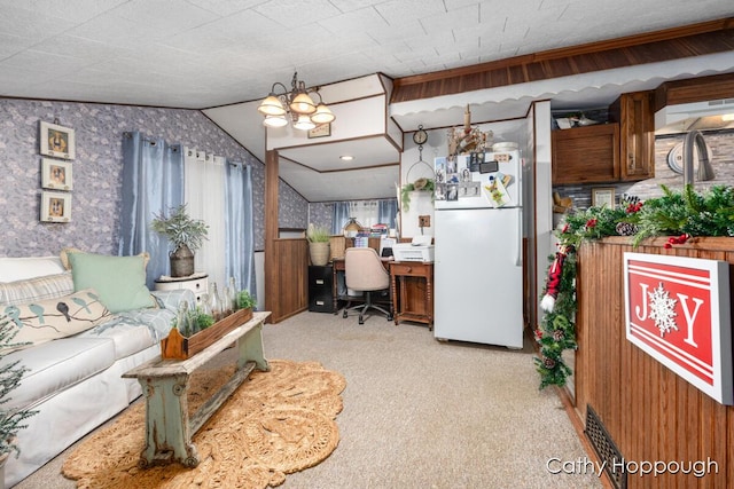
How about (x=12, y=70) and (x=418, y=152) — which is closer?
(x=12, y=70)

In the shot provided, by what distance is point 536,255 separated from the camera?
296 cm

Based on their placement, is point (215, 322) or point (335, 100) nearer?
point (215, 322)

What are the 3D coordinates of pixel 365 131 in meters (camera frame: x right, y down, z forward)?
(-0.02, -1.17, 3.18)

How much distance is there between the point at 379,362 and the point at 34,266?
2.57 m

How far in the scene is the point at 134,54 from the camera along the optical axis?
2.10 metres

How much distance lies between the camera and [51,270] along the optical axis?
2.20 meters

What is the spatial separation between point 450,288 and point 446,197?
0.84 metres

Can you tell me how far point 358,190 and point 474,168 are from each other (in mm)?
2654

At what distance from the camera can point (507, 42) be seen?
2514mm

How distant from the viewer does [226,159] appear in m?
4.01

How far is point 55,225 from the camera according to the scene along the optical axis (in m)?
2.46

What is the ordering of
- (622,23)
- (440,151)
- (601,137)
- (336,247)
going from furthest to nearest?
(336,247), (440,151), (601,137), (622,23)

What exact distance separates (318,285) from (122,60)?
297 centimetres

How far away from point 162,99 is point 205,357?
9.09 ft

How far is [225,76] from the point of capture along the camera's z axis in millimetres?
2689

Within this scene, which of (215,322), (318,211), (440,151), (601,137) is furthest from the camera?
(318,211)

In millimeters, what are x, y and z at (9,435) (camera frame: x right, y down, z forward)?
(-1278, 685, 1101)

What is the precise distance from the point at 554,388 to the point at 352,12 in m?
2.80

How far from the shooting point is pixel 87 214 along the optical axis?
105 inches

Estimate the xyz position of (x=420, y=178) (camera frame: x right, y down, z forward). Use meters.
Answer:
(0.65, -0.82, 3.77)

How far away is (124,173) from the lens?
2887 mm

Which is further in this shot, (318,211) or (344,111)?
(318,211)
